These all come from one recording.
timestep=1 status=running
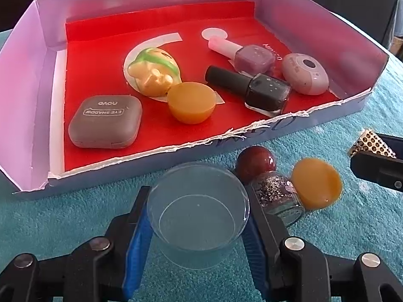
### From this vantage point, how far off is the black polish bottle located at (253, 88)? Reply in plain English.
It's roughly 0.203 m from the lens.

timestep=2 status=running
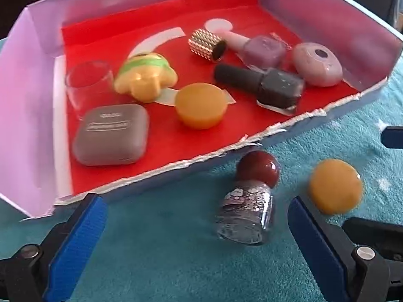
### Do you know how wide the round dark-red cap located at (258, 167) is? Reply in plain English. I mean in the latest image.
Around 0.025 m across.

